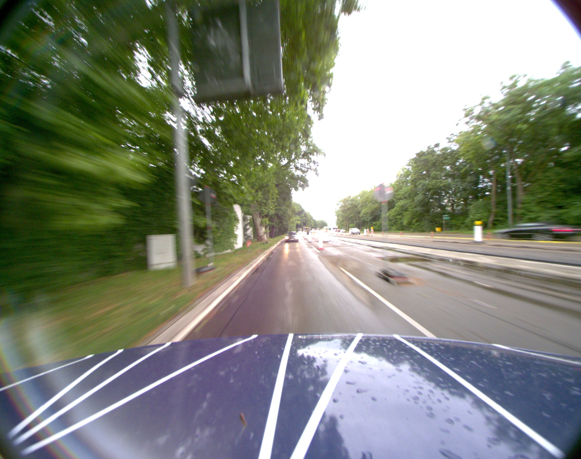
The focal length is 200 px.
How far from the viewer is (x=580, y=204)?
16785mm

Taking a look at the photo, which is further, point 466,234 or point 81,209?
point 466,234

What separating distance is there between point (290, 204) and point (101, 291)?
1613 inches

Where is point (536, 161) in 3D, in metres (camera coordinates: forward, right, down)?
(21.51, 25.76, -7.38)

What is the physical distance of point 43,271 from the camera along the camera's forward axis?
381 cm

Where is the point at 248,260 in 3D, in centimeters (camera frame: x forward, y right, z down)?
(1015, -215, 142)

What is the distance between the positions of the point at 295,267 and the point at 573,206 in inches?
1053

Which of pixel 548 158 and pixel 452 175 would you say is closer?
pixel 548 158

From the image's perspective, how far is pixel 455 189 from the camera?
3071 cm

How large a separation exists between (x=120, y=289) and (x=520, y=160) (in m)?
36.5

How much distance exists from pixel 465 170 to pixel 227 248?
3567 cm

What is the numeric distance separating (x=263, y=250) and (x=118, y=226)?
929 cm

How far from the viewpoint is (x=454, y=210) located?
116 feet

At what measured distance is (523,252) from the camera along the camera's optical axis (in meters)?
9.78

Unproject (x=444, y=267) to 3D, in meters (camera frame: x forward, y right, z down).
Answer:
(7.97, 5.98, 1.40)

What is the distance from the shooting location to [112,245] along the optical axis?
7.06 metres

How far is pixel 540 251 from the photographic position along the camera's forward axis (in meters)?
9.85

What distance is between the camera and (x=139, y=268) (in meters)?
7.71

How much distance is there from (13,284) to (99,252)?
3308 mm

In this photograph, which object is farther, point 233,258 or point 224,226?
point 224,226

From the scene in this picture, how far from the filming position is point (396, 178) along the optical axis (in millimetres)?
53846

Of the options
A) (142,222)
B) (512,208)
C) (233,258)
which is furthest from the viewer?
(512,208)

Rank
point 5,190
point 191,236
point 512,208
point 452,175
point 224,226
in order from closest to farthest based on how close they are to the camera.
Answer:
point 5,190 < point 191,236 < point 224,226 < point 512,208 < point 452,175
